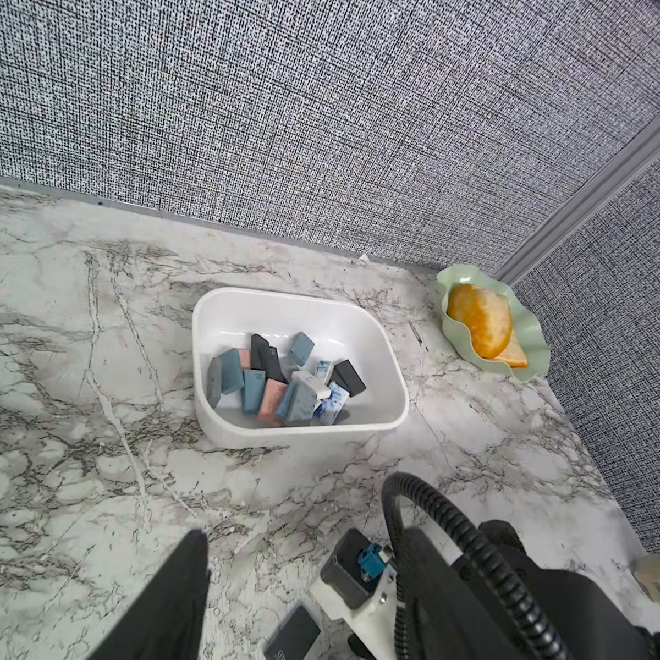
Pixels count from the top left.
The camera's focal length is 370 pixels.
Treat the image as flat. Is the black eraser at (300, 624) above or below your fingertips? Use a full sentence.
In the image, the black eraser at (300, 624) is below the fingertips.

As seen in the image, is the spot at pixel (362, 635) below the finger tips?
Yes.

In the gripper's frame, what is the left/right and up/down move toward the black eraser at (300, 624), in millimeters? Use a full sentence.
The alignment correction needed for the black eraser at (300, 624) in the gripper's frame is 1 mm to the right and 254 mm down.

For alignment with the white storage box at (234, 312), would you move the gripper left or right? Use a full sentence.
For alignment with the white storage box at (234, 312), the direction of travel is left.

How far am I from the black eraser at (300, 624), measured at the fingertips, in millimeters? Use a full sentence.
The black eraser at (300, 624) lies roughly 278 mm from the fingertips.

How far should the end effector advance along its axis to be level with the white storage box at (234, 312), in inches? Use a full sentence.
The fingertips would draw level with the white storage box at (234, 312) after a forward move of 13.0 in.

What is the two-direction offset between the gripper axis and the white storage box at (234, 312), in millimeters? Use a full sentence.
The alignment correction needed for the white storage box at (234, 312) in the gripper frame is 74 mm to the left and 82 mm down.

